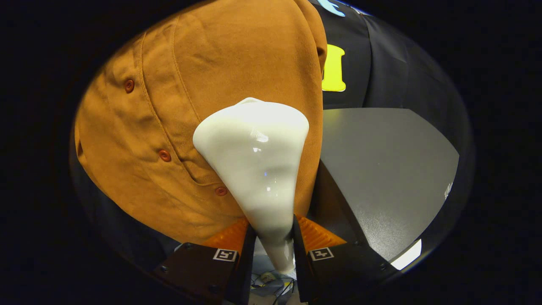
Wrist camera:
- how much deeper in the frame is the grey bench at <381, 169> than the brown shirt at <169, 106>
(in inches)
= 2.7
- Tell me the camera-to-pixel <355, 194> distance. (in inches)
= 5.4
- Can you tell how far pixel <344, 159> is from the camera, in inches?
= 7.0
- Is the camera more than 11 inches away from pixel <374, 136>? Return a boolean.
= false
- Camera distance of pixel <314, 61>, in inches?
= 3.8
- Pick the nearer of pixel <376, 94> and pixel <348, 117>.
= pixel <348, 117>
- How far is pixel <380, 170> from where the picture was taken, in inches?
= 6.0
